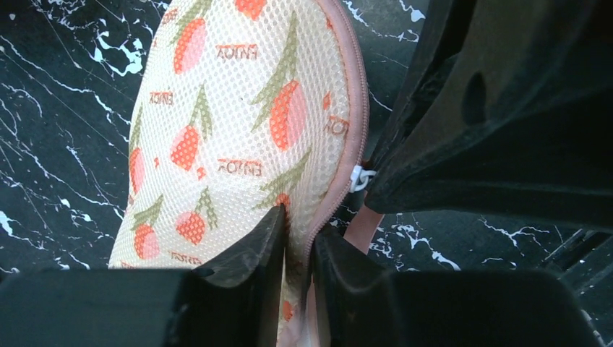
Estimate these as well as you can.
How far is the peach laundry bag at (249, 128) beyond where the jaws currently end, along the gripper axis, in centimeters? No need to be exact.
3
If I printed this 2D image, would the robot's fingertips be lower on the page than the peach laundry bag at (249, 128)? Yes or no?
Yes.
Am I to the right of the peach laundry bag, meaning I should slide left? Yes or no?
Yes.
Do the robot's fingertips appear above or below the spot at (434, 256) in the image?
Above.
